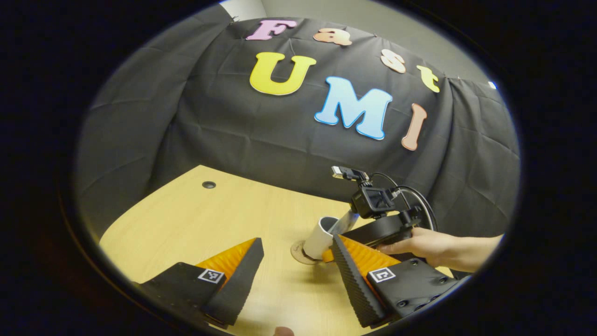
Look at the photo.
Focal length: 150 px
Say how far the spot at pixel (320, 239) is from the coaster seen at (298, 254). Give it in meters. 0.094 m
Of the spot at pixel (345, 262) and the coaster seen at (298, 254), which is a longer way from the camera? The coaster seen at (298, 254)
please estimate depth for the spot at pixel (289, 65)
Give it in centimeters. 66.6 cm
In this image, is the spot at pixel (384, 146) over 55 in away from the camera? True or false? False
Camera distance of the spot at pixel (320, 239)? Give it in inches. 12.0 in
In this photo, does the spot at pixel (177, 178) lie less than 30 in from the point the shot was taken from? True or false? True
